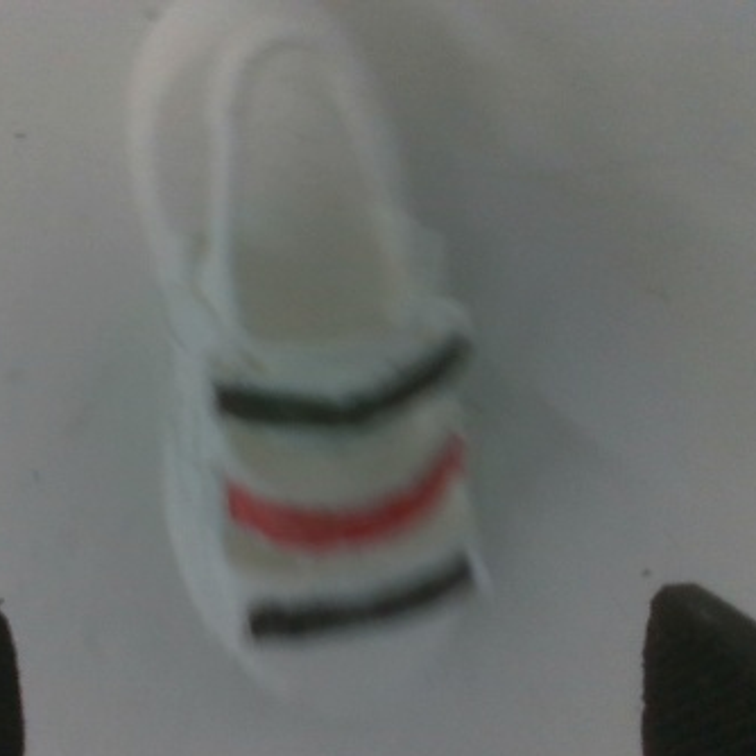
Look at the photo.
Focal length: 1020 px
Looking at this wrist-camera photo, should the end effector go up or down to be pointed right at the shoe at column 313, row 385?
up

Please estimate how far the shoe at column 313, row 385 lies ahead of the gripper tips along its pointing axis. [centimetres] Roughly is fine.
~6 cm

